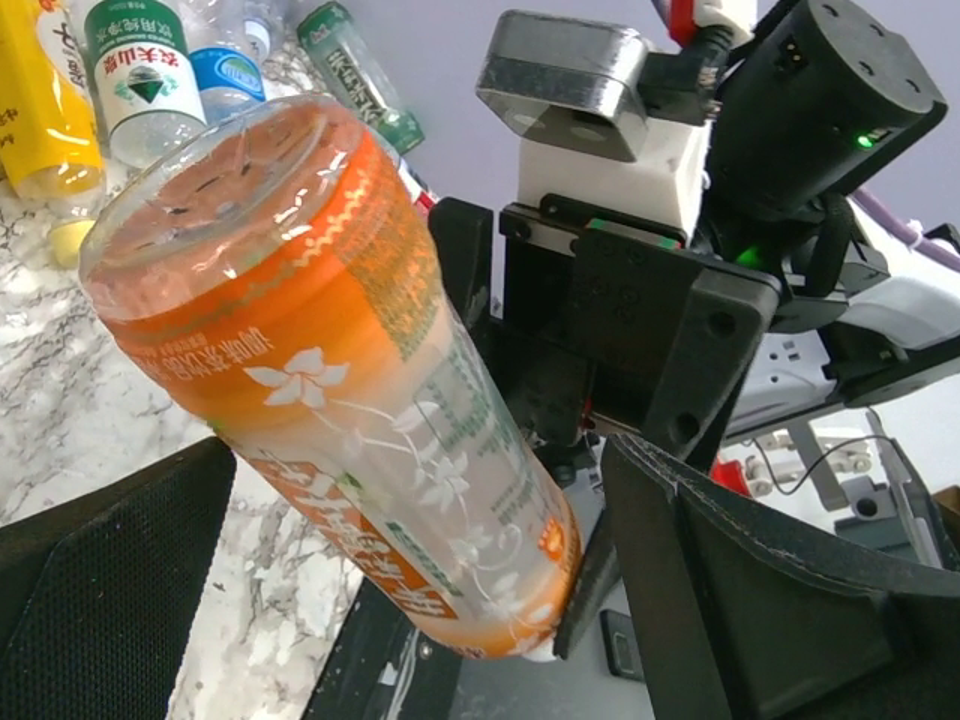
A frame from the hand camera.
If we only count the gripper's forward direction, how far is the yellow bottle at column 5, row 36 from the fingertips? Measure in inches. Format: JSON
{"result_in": 10.6}

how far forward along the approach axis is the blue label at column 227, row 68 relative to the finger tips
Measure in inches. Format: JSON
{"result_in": 15.8}

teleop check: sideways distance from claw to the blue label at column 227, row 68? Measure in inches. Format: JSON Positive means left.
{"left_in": 6.0}

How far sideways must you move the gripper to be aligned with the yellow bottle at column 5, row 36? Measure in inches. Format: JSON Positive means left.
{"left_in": 8.7}

